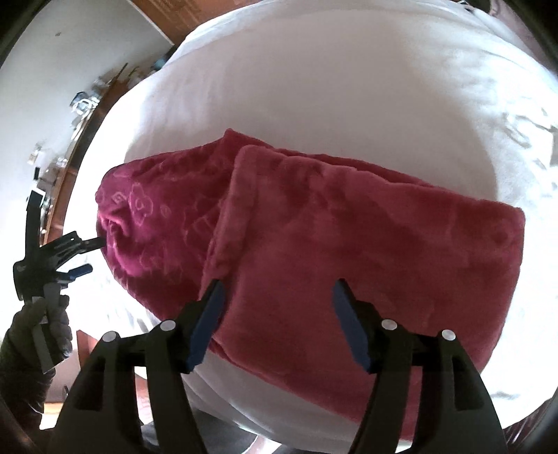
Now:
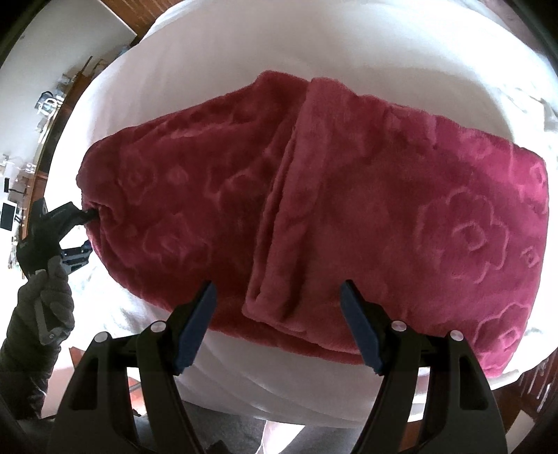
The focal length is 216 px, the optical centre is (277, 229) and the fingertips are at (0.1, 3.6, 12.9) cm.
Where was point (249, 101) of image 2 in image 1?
[214, 157]
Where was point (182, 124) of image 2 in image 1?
[173, 166]
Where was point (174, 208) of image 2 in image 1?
[161, 236]
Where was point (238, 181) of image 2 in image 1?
[199, 224]
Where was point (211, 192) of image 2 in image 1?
[183, 229]
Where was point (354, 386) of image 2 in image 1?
[301, 413]
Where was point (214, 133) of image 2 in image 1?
[190, 181]
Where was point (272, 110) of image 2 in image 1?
[227, 168]
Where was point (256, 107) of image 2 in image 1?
[218, 163]
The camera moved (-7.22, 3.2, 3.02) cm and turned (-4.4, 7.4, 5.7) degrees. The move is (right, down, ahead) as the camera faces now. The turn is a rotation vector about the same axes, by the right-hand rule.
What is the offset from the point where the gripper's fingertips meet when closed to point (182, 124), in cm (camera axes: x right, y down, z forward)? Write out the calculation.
Same point in image 1: (173, 166)
Lens distortion: large, but it mostly cancels out here
With the camera's turn undone = (173, 166) rotated by (4.4, -7.4, -5.7) degrees = (125, 155)
Shift in x = 125 - 182 = -57 px
Pixels from centre = 125 - 277 = -152 px
Depth = (focal length · move right - pixels from centre · move ahead) / shift = (216 · (-7.22) - (-152) · 3.02) / (-57) = (-1559.52 - (-459.04)) / (-57) = -1100.48 / (-57) = 19.3 cm
Right of the camera ≈ -10.0 cm
Down from the camera ≈ -11.1 cm
From the fingertips = (right, down, depth) - fingertips = (-10.0, -11.1, 19.3) - (0.1, 3.6, 12.9) = (-10.1, -14.7, 6.4) cm
Is that point where the fingertips would close? no
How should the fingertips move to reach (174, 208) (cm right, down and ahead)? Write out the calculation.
Same point in image 1: (161, 236)
Lens distortion: too large to triangulate
Estimated depth ≈ 20.1 cm
Right of the camera ≈ -10.4 cm
Down from the camera ≈ -2.2 cm
From the fingertips = (right, down, depth) - fingertips = (-10.4, -2.2, 20.1) - (0.1, 3.6, 12.9) = (-10.5, -5.8, 7.2) cm
Is that point where the fingertips would close? no
